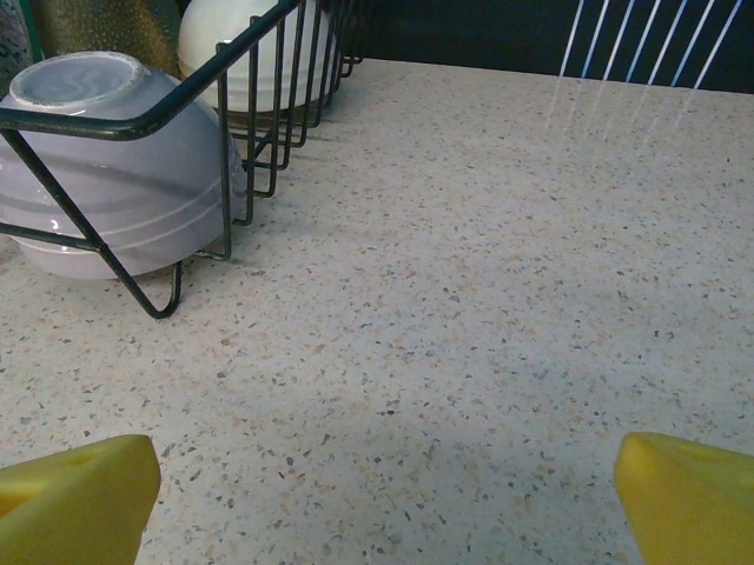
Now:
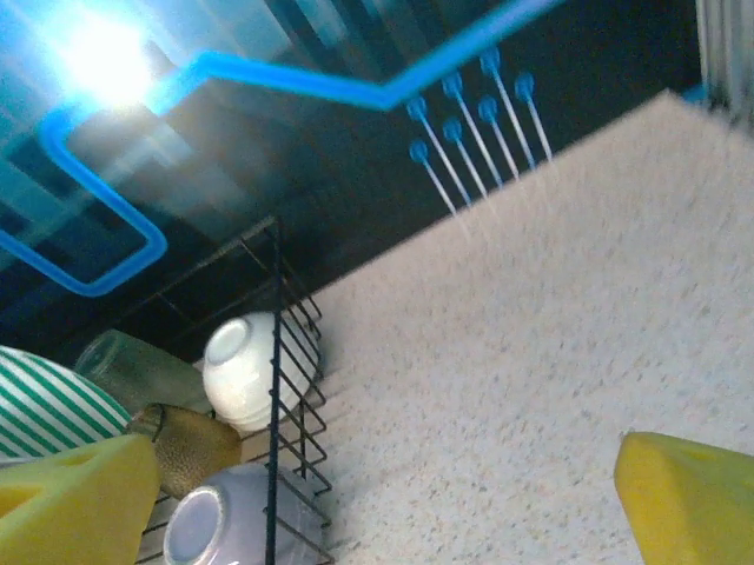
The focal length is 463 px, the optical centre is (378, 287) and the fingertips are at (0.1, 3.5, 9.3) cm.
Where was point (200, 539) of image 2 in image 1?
[81, 90]
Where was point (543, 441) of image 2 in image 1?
[556, 294]
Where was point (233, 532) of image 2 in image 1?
[132, 108]
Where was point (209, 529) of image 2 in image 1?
[101, 87]
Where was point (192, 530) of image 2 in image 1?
[75, 79]
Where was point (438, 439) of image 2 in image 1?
[427, 232]
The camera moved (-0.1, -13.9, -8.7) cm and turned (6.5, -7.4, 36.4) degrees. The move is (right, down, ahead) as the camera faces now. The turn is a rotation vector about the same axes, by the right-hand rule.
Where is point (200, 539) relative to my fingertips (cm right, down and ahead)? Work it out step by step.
In image 1: (81, 90)
Lens distortion: small
Without the rotation = (81, 90) rotated by (-6.5, 7.4, -36.4) degrees = (124, 333)
Shift in y = 333 − 539 = -206 px
Pixels from centre = 333 − 287 = 46 px
Depth = (focal length × move down − pixels from centre × move ahead) / shift = (463 × (-13.9) − 46 × (-8.7)) / (-206) = (-6435.7 − (-400.2)) / (-206) = -6035.5 / (-206) = 29.3 cm
Right of the camera ≈ -11.4 cm
Down from the camera ≈ 16.2 cm
Offset = (right, down, depth) − fingertips = (-11.4, 16.2, 29.3) − (0.1, 3.5, 9.3) = (-11.5, 12.7, 20.0) cm
Between the fingers? no
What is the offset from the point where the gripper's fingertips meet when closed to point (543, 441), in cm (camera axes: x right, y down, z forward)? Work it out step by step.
In image 1: (556, 294)
Lens distortion: small
Without the rotation = (556, 294) rotated by (-6.5, 7.4, -36.4) degrees = (607, 213)
Shift in y = 213 − 441 = -228 px
Pixels from centre = 213 − 287 = -74 px
Depth = (focal length × move down − pixels from centre × move ahead) / shift = (463 × (-13.9) − (-74) × (-8.7)) / (-228) = (-6435.7 − 643.8) / (-228) = -7079.5 / (-228) = 31.1 cm
Right of the camera ≈ 11.2 cm
Down from the camera ≈ 10.5 cm
Offset = (right, down, depth) − fingertips = (11.2, 10.5, 31.1) − (0.1, 3.5, 9.3) = (11.1, 7.0, 21.8) cm
Between the fingers? no
